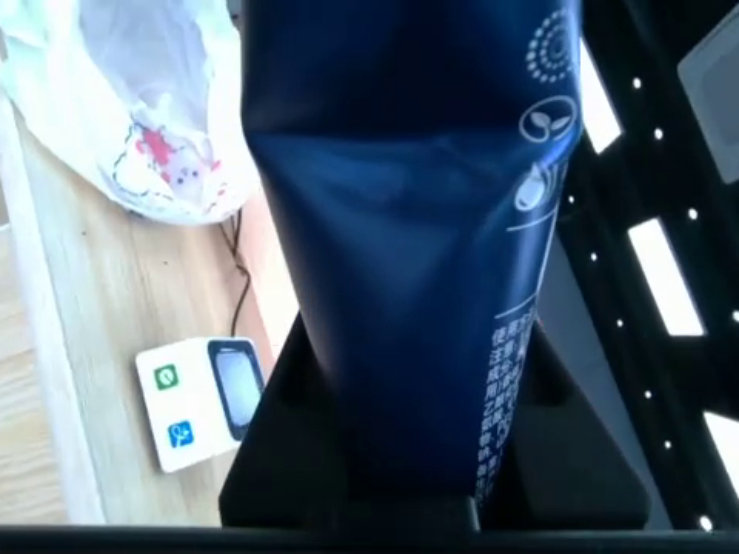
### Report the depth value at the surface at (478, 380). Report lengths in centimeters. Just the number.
6.2

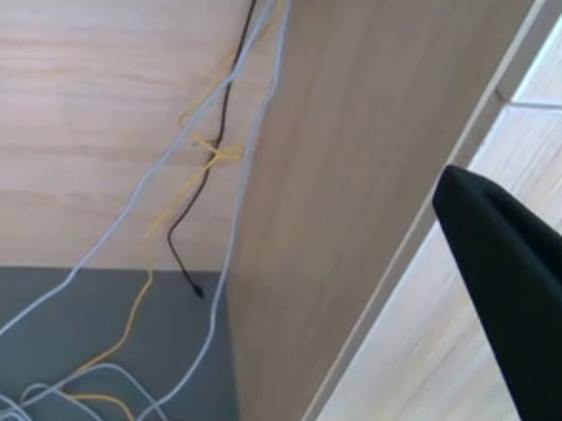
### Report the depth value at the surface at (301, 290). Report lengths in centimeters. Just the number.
77.5

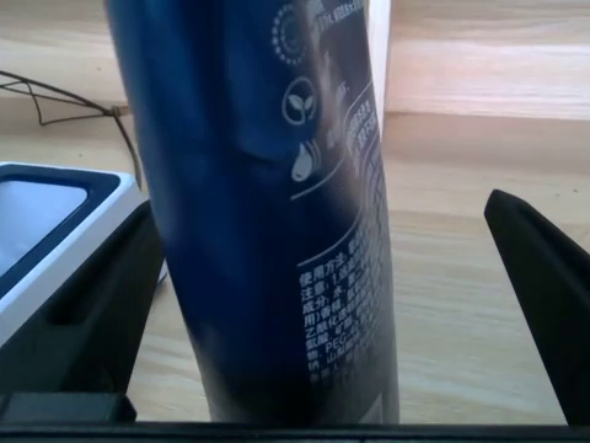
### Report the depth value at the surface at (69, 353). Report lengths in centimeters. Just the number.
7.0

